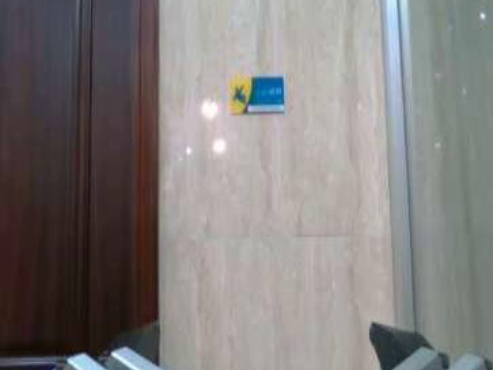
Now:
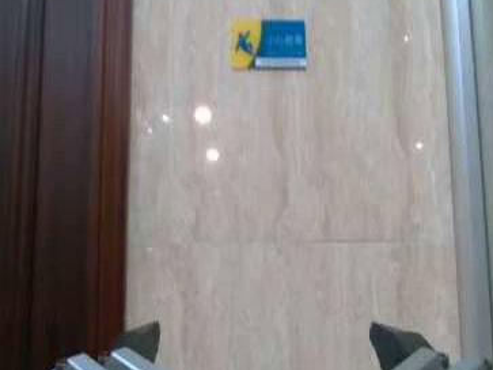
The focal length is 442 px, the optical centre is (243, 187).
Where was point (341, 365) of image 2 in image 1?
[310, 325]
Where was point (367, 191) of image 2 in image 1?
[328, 200]
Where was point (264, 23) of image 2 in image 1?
[253, 80]
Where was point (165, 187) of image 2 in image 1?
[184, 200]
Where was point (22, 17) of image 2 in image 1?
[75, 73]
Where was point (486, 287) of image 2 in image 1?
[412, 267]
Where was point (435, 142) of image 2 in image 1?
[377, 163]
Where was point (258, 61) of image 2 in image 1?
[250, 108]
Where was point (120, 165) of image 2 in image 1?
[153, 185]
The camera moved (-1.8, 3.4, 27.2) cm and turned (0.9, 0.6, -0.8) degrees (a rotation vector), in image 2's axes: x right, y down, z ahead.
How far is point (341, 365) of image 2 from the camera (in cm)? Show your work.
Same point in image 1: (310, 325)
Lens distortion: small, but non-square pixels can throw off triangulation
Estimated depth ≈ 64.4 cm
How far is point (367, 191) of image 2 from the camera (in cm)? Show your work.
Same point in image 1: (328, 200)
Lens distortion: small
Without the rotation = (328, 200) rotated by (-0.9, -0.6, 0.8) degrees = (323, 208)
Parallax in x = 323 - 367 = -44 px
Pixels from centre = 323 - 243 = 80 px
Depth = (focal length × move right - pixels from centre × move ahead) / parallax = (442 × (-1.8) - 80 × 27.2) / (-44) = (-795.6 - 2176) / (-44) = -2971.6 / (-44) = 67.5 cm
